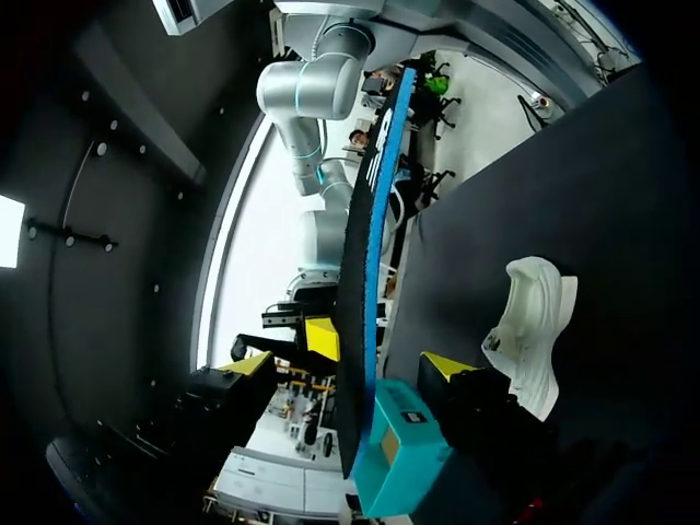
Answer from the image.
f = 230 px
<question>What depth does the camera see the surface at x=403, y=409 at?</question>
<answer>Roughly 495 millimeters from the viewpoint.</answer>
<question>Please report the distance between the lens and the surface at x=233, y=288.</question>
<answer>Looks like 3005 millimeters.</answer>
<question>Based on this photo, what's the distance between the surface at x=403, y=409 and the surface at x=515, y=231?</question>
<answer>That's roughly 491 millimeters.</answer>
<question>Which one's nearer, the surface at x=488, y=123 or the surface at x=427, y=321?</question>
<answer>Should be the surface at x=427, y=321.</answer>
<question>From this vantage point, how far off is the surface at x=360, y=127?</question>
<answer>About 3334 millimeters.</answer>
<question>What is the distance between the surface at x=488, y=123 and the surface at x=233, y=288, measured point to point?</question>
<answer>My estimate is 3632 millimeters.</answer>
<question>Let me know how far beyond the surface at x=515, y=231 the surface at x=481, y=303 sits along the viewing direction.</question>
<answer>Something like 71 millimeters.</answer>
